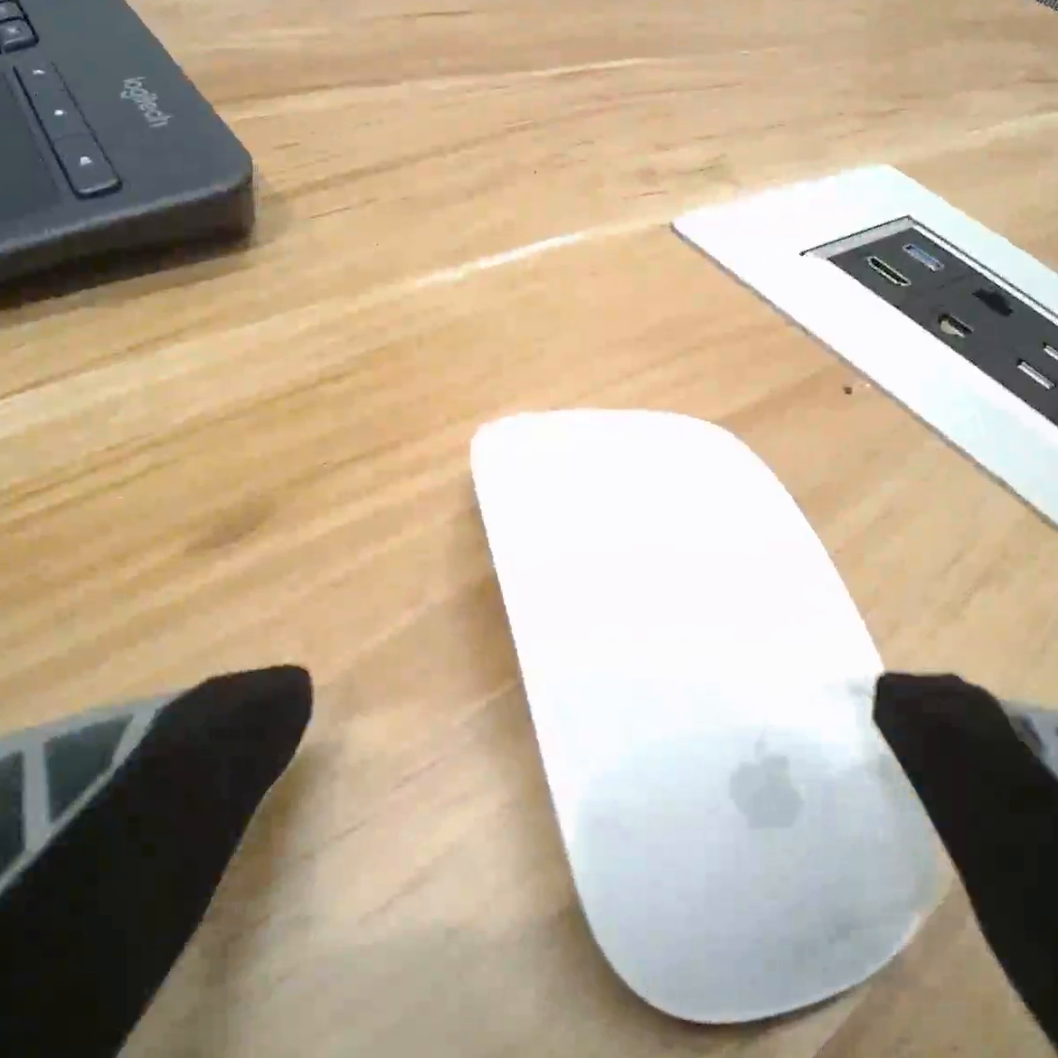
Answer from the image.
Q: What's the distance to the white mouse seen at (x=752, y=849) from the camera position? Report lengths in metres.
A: That's 0.117 m.
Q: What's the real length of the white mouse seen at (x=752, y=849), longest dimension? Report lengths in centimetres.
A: 10.8 cm, roughly.
